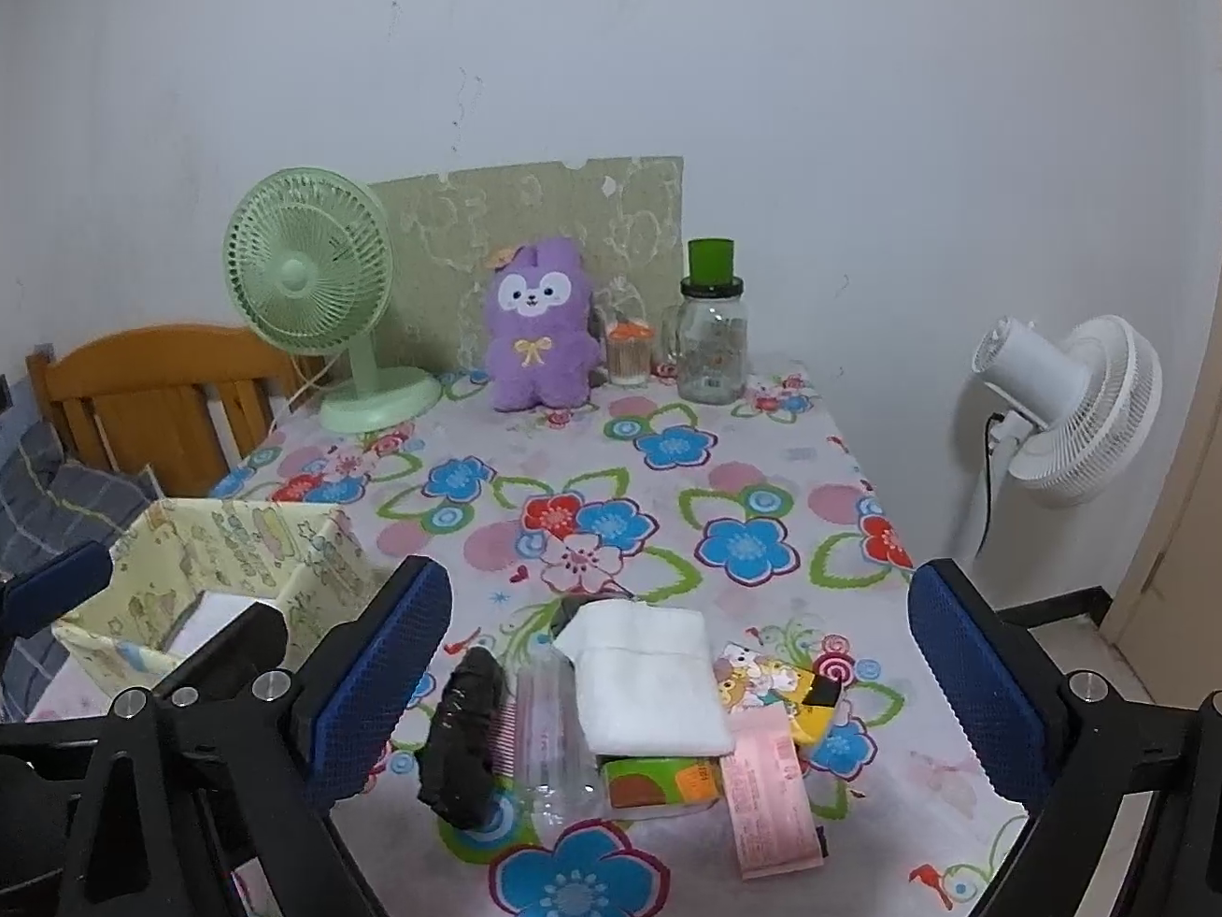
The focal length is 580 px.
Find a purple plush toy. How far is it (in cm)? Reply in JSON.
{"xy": [540, 357], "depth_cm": 65.0}
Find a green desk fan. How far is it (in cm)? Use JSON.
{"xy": [306, 251], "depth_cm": 49.3}
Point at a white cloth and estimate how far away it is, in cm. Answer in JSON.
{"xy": [644, 674], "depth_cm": 26.0}
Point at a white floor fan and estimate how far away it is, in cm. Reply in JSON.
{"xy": [1085, 395], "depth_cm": 62.3}
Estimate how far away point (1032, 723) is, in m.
0.06
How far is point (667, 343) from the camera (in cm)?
79.2
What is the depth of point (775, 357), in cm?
80.8
